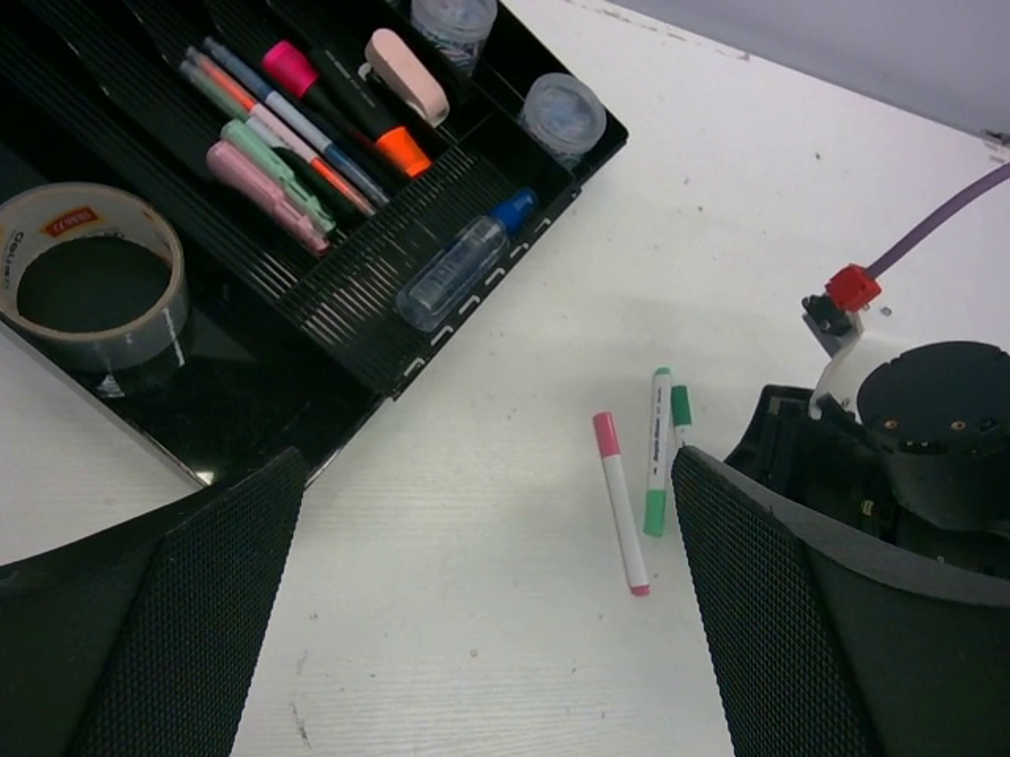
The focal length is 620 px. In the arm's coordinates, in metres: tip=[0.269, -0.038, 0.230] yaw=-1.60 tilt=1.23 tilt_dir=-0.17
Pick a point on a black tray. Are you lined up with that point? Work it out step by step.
Black tray: at (300, 343)
Going straight down, the gripper lands at: (349, 559)
Offset right in the picture ≈ -0.040 m
Offset up in the picture ≈ 0.112 m
Picture right, in the arm's axes = (cos(yaw), sin(yaw)) = (cos(-1.60), sin(-1.60)) = (-0.029, -1.000)
Picture up, in the arm's axes = (-sin(yaw), cos(yaw)) = (1.000, -0.029)
Move = offset right · picture right + offset up · picture up = -0.040 · (-0.029, -1.000) + 0.112 · (1.000, -0.029) = (0.113, 0.037) m
Target = tip + move = (0.269, -0.038) + (0.113, 0.037) = (0.382, -0.001) m
Length of the move = √(0.113² + 0.037²) = 0.119 m
Lined up (within 0.02 m)? 0.119 ≥ 0.02, so no
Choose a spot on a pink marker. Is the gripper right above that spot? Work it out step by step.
Pink marker: at (605, 426)
Going straight down, the gripper lands at: (349, 559)
Offset right in the picture ≈ 0.162 m
Offset up in the picture ≈ 0.091 m
Picture right, in the arm's axes = (cos(yaw), sin(yaw)) = (cos(-1.60), sin(-1.60)) = (-0.029, -1.000)
Picture up, in the arm's axes = (-sin(yaw), cos(yaw)) = (1.000, -0.029)
Move = offset right · picture right + offset up · picture up = 0.162 · (-0.029, -1.000) + 0.091 · (1.000, -0.029) = (0.086, -0.165) m
Target = tip + move = (0.269, -0.038) + (0.086, -0.165) = (0.355, -0.203) m
Length of the move = √(0.086² + (-0.165)²) = 0.186 m
Lined up (within 0.02 m)? 0.186 ≥ 0.02, so no
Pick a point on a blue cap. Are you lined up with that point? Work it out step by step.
Blue cap: at (513, 212)
Going straight down, the gripper lands at: (349, 559)
Offset right in the picture ≈ 0.084 m
Offset up in the picture ≈ 0.227 m
Picture right, in the arm's axes = (cos(yaw), sin(yaw)) = (cos(-1.60), sin(-1.60)) = (-0.029, -1.000)
Picture up, in the arm's axes = (-sin(yaw), cos(yaw)) = (1.000, -0.029)
Move = offset right · picture right + offset up · picture up = 0.084 · (-0.029, -1.000) + 0.227 · (1.000, -0.029) = (0.225, -0.091) m
Target = tip + move = (0.269, -0.038) + (0.225, -0.091) = (0.494, -0.129) m
Length of the move = √(0.225² + (-0.091)²) = 0.243 m
Lined up (within 0.02 m)? 0.243 ≥ 0.02, so no
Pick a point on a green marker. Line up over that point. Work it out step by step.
Green marker: at (665, 377)
Going straight down, the gripper lands at: (349, 559)
Offset right in the picture ≈ 0.216 m
Offset up in the picture ≈ 0.135 m
Picture right, in the arm's axes = (cos(yaw), sin(yaw)) = (cos(-1.60), sin(-1.60)) = (-0.029, -1.000)
Picture up, in the arm's axes = (-sin(yaw), cos(yaw)) = (1.000, -0.029)
Move = offset right · picture right + offset up · picture up = 0.216 · (-0.029, -1.000) + 0.135 · (1.000, -0.029) = (0.129, -0.220) m
Target = tip + move = (0.269, -0.038) + (0.129, -0.220) = (0.398, -0.258) m
Length of the move = √(0.129² + (-0.220)²) = 0.255 m
Already lined up (within 0.02 m)? 0.255 ≥ 0.02, so no
